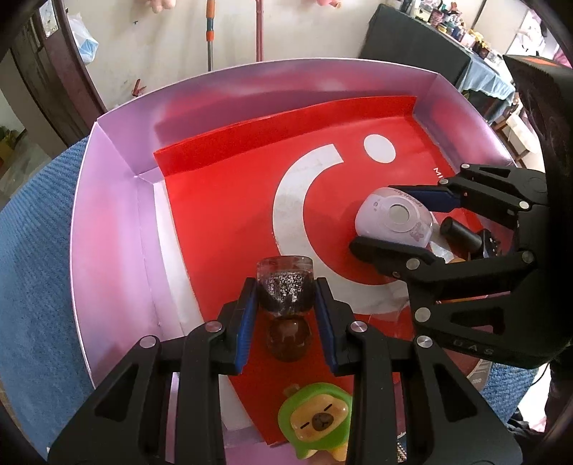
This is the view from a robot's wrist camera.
**Question:** Could you check if point (144, 228) is closer to the camera than 30 centimetres?
**Answer:** Yep.

**Question:** Which one is farther, camera-wise: point (301, 143) or the red printed floor near (224, 209)?
**Answer:** Point (301, 143).

**Question:** So is the short black cylinder near (460, 234) further from the camera than 30 centimetres, would you say?
**Answer:** Nope.

**Question:** Say the depth of point (254, 413). Write numbers in words.
**Answer:** Ten centimetres.

